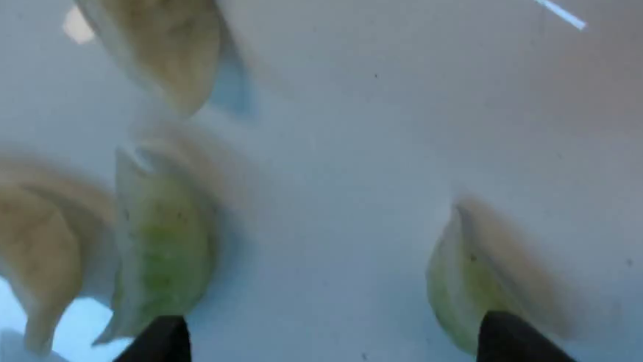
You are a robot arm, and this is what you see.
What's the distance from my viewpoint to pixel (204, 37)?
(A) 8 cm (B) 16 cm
B
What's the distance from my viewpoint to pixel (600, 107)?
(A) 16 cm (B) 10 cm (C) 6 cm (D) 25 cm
A
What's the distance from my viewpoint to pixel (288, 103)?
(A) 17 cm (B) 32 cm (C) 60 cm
A
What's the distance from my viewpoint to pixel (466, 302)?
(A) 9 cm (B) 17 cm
B
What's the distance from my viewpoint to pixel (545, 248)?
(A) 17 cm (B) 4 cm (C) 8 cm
A
